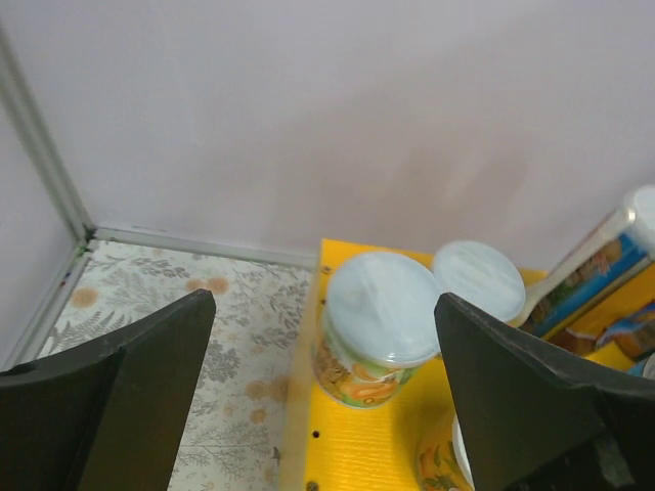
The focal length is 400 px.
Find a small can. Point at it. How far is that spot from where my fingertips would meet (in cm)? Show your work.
Where the fingertips would meet: pixel (319, 300), depth ~ 14.9 cm
Small can: pixel (376, 337), depth ~ 21.7 cm
Ahead = object depth - fingertip depth = 21.7 - 14.9 = 6.8 cm
Right of the fingertips ~ 2.9 cm
Down from the fingertips ~ 2.8 cm
Straight-line distance = sqrt(ahead**2 + right**2 + down**2) = sqrt(6.8**2 + 2.9**2 + 2.8**2) = 7.9 cm
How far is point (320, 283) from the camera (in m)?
0.34
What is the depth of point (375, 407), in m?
0.28
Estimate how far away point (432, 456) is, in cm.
23.5
